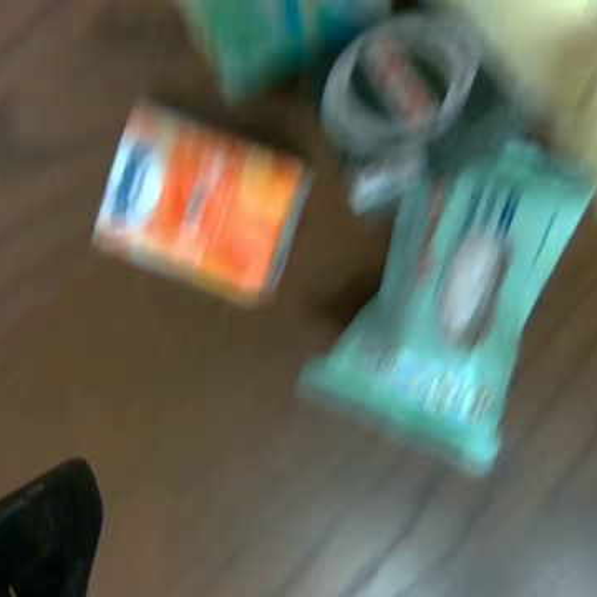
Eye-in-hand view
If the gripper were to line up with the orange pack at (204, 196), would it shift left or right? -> left
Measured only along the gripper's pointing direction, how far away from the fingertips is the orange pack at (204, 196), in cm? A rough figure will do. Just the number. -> 12
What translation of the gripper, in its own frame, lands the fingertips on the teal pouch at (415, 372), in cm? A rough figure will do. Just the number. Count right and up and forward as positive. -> 2, -3, 9
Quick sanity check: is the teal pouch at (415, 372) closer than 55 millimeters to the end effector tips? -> Nope
